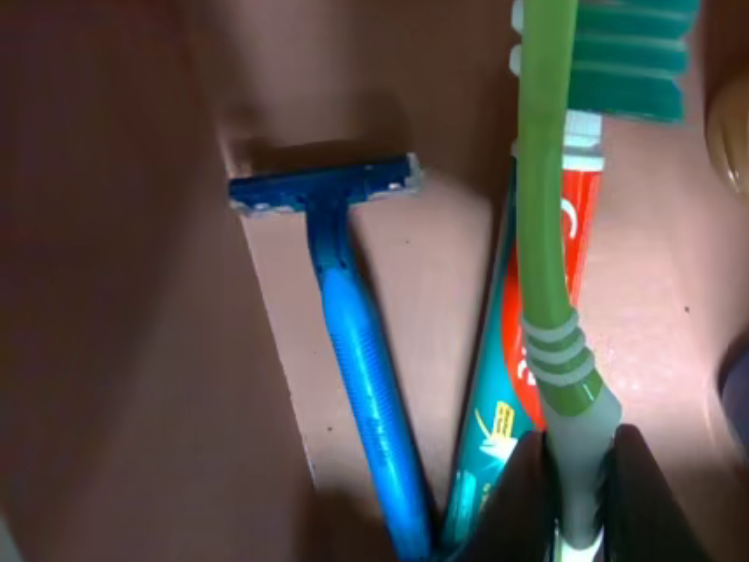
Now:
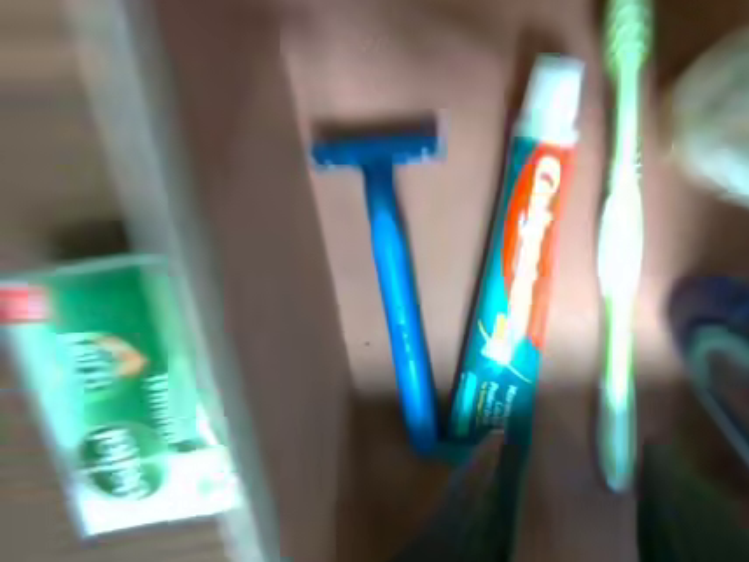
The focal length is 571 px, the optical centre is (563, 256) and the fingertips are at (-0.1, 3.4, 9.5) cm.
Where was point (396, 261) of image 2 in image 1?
[361, 336]
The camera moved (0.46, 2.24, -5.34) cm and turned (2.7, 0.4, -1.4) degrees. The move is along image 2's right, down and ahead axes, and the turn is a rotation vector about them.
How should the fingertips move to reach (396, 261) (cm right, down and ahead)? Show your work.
In image 1: (361, 336)
Lens distortion: small
With the camera's turn undone = (361, 336) rotated by (-2.7, -0.4, 1.4) degrees = (353, 359)
Shift in y = 359 - 261 = 98 px
Pixels from centre = 359 - 256 = 103 px
Depth = (focal length · move down - pixels from centre · move ahead) / shift = (571 · 2.24 - 103 · (-5.34)) / 98 = (1279.04 - (-550.02)) / 98 = 1829.06 / 98 = 18.7 cm
Right of the camera = (x - centre x) · depth / focal length = (396 - 563) · 18.7 / 571 = -5.5 cm
Down from the camera = (y - centre y) · depth / focal length = (261 - 256) · 18.7 / 571 = 0.2 cm
Offset = (right, down, depth) - fingertips = (-5.5, 0.2, 18.7) - (-0.1, 3.4, 9.5) = (-5.4, -3.2, 9.2) cm
Between the fingers? no
